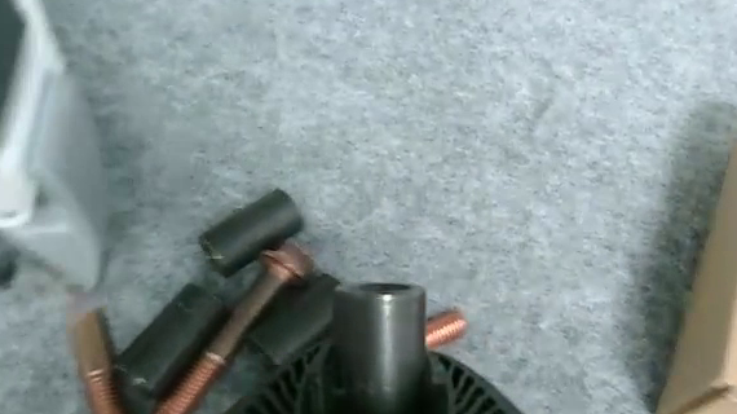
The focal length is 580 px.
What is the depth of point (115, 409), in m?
0.17
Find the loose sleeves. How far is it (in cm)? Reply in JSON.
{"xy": [251, 229], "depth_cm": 19.8}
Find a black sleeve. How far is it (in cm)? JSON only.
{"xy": [378, 329], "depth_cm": 11.2}
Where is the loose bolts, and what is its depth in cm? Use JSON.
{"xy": [235, 329], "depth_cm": 18.5}
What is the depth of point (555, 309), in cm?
21.3
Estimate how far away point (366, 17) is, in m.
0.28
